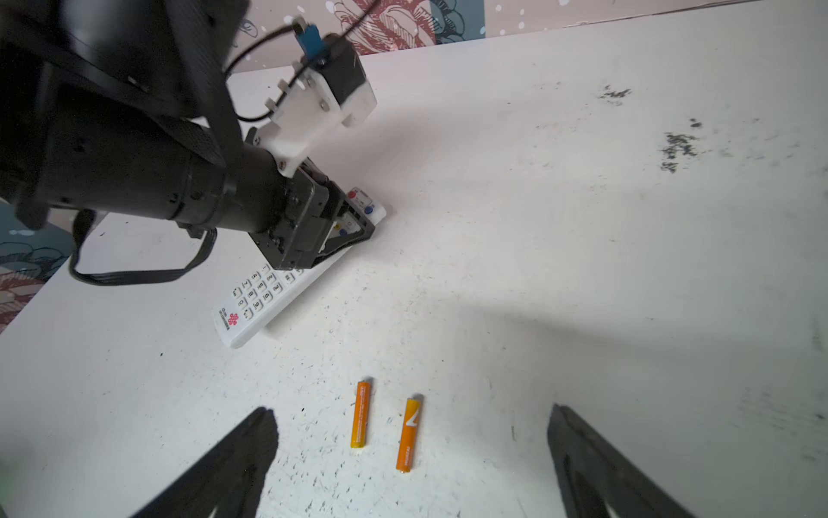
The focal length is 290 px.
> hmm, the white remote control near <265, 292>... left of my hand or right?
Left.
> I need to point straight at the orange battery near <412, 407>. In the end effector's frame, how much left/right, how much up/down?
0.002 m to the right, 0.105 m down.
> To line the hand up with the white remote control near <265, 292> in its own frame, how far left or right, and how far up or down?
0.128 m to the left, 0.057 m down.
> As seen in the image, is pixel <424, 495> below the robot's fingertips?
Yes.
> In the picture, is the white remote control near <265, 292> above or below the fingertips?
Above.
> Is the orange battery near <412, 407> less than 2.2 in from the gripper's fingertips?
No.
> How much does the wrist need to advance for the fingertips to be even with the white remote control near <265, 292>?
About 0.157 m.
